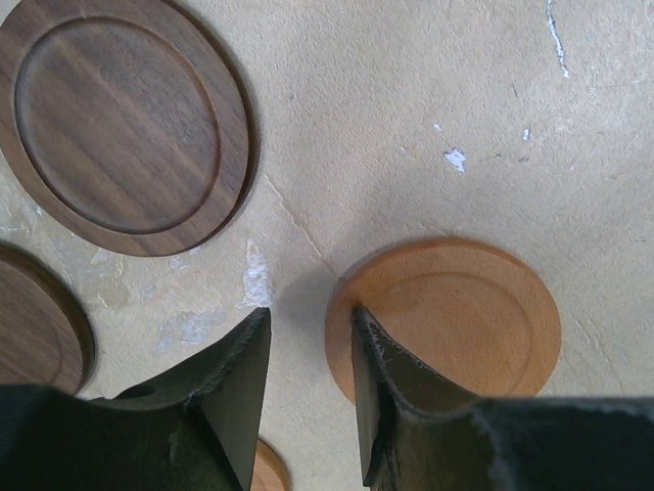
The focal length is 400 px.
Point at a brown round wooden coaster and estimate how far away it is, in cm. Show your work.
Pixel: (457, 301)
Opposite edges: (326, 322), (558, 314)
Size in pixels = √((558 - 326)² + (322 - 314)²) = 232 px
Physical size ≈ 8.6 cm
Distance from the camera = focal length × physical size / size in pixels = 400 × 8.6 / 232 = 14.8 cm
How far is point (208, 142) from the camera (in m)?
0.130
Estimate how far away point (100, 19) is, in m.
0.118
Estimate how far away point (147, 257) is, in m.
0.149
